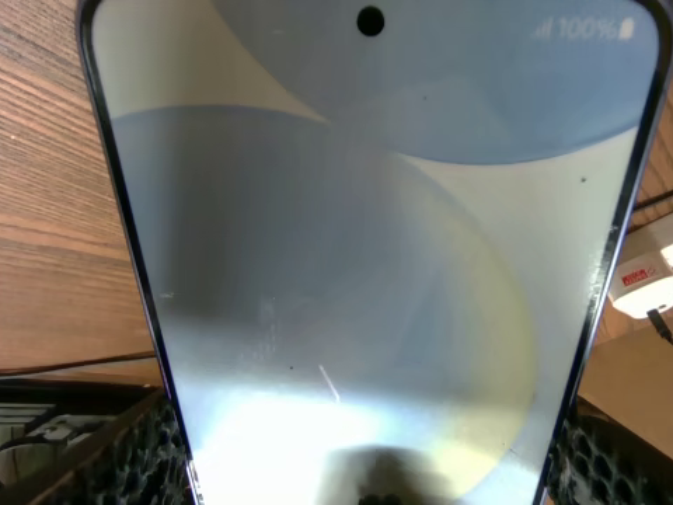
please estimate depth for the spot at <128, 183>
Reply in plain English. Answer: Approximately 6.8 centimeters.
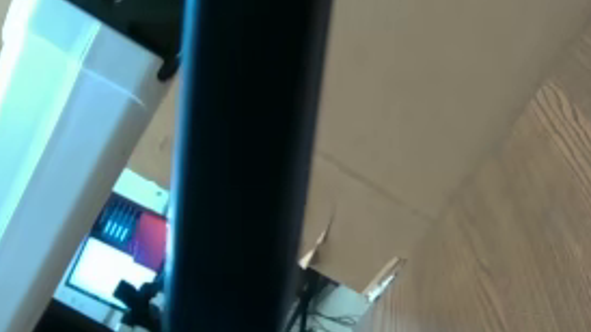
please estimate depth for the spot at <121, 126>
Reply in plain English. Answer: Approximately 23.4 centimeters.
